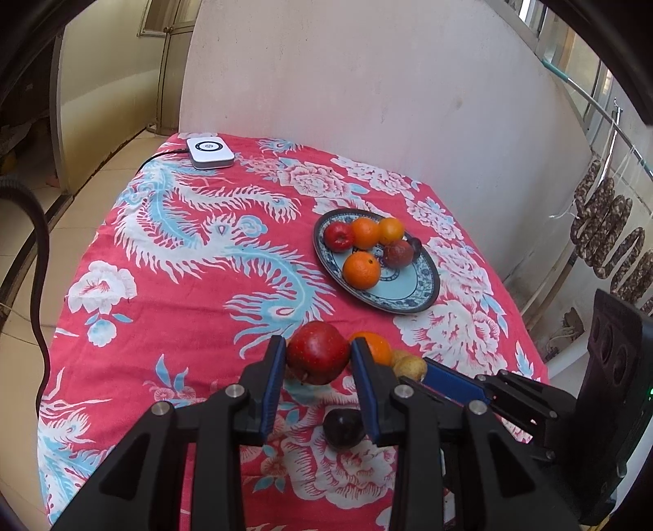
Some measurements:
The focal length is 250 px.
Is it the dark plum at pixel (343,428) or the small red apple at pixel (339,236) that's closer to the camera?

dark plum

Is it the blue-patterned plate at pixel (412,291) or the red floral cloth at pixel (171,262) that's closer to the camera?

red floral cloth

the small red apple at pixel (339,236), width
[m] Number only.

0.03

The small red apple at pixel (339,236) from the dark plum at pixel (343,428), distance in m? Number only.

0.17

